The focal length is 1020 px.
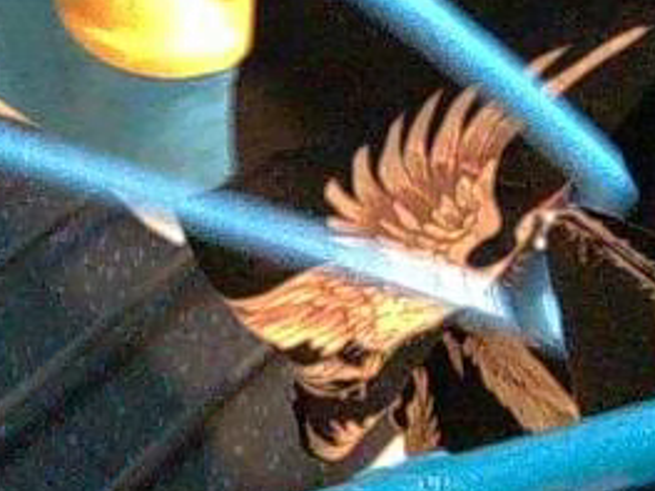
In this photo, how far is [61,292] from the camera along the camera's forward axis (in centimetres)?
88.2

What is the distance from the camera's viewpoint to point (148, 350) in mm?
884

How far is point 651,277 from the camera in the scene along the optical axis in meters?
0.10

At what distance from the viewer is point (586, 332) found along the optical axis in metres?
0.11

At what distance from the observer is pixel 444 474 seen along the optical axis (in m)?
0.11
